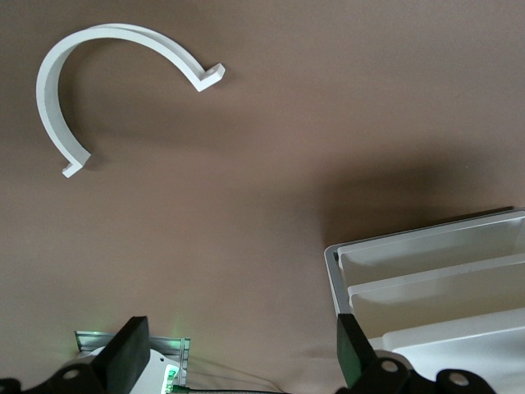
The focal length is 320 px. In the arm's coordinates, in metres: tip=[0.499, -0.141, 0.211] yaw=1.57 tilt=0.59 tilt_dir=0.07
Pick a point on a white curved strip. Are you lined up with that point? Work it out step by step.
White curved strip: pixel (201, 78)
Spot straight below the gripper: (243, 131)
Error right in the picture ≈ -0.034 m
Error up in the picture ≈ 0.060 m
Picture right, in the arm's axes = (cos(yaw), sin(yaw)) = (cos(1.57), sin(1.57)) = (0.001, 1.000)
Picture up, in the arm's axes = (-sin(yaw), cos(yaw)) = (-1.000, 0.001)
Move = error right × picture right + error up × picture up = -0.034 × (0.001, 1.000) + 0.060 × (-1.000, 0.001) = (-0.060, -0.034) m
Goal = tip + move = (0.499, -0.141) + (-0.060, -0.034) = (0.439, -0.175) m
Length of the move = √((-0.060)² + (-0.034)²) = 0.069 m
Lined up (within 0.02 m)? 0.069 ≥ 0.02, so no
